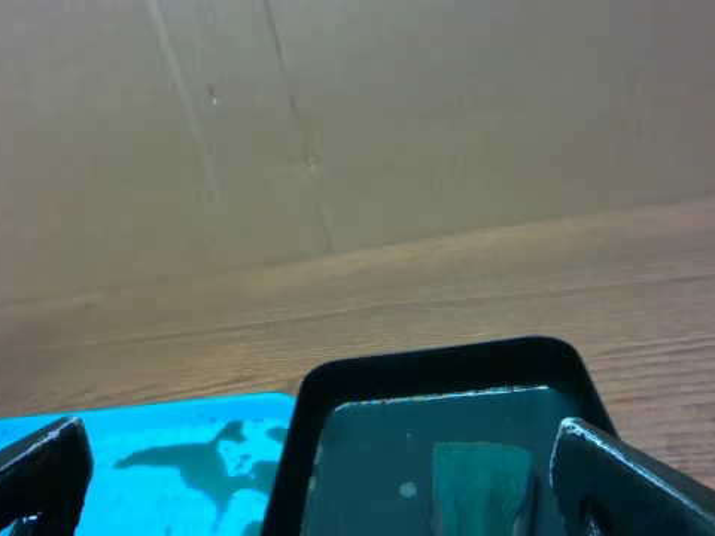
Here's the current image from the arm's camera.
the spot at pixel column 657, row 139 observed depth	56 cm
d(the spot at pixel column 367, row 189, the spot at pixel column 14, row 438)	47 cm
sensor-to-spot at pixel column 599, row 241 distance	53 cm
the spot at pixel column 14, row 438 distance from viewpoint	43 cm
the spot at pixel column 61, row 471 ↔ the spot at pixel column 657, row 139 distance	64 cm
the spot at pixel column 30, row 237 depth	72 cm
